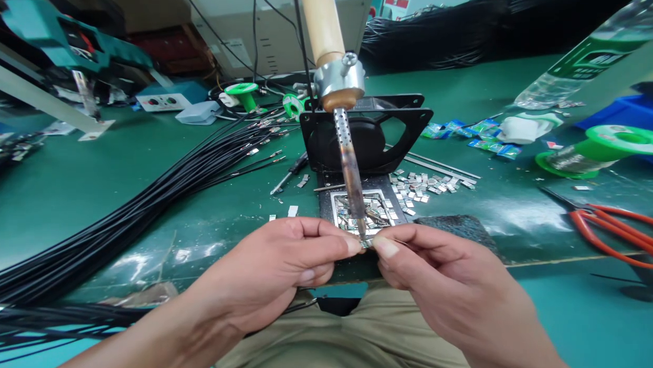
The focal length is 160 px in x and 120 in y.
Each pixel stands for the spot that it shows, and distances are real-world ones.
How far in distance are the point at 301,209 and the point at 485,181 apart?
271 millimetres

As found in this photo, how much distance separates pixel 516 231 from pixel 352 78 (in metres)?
0.28

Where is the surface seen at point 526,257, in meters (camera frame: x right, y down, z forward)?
(0.211, 0.104, 0.191)

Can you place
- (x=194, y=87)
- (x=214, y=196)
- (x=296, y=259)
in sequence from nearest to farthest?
(x=296, y=259) < (x=214, y=196) < (x=194, y=87)

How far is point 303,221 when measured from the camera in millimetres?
161

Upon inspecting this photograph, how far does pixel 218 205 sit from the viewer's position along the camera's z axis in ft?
0.78

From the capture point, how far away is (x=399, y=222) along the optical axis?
0.666 feet

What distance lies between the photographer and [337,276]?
0.583 ft

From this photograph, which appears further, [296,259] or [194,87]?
[194,87]

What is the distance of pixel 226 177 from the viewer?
0.27 m

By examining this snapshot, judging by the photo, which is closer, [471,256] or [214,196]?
[471,256]

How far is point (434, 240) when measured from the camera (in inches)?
5.41

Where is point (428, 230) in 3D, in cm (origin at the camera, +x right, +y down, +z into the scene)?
(8.4, 5.1, 14.3)

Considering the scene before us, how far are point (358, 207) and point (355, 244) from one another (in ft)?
0.14

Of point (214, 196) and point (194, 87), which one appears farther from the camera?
point (194, 87)

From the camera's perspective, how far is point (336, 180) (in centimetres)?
24.7

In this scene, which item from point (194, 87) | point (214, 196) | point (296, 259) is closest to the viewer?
point (296, 259)

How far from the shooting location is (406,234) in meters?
0.15

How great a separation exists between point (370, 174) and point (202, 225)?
0.26 m

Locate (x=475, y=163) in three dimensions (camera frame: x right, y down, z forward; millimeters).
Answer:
(236, -44, 283)

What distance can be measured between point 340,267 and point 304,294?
1.241 feet

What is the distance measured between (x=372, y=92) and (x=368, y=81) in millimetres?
41

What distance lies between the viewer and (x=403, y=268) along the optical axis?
0.12m
